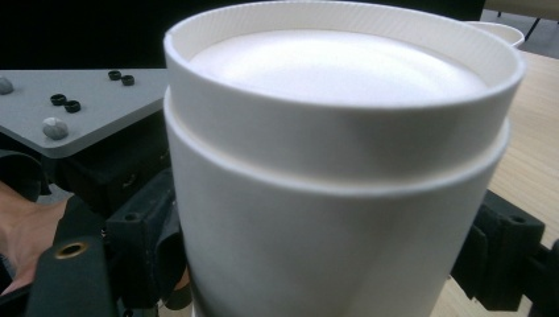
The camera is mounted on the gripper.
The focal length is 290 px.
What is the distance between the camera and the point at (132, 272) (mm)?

Roughly 69 millimeters.

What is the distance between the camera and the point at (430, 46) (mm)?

Roughly 82 millimeters.

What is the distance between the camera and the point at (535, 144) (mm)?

Roughly 293 millimeters.

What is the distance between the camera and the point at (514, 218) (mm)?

Roughly 67 millimeters.

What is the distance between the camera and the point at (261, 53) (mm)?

Roughly 78 millimeters.

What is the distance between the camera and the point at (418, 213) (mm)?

Roughly 49 millimeters.

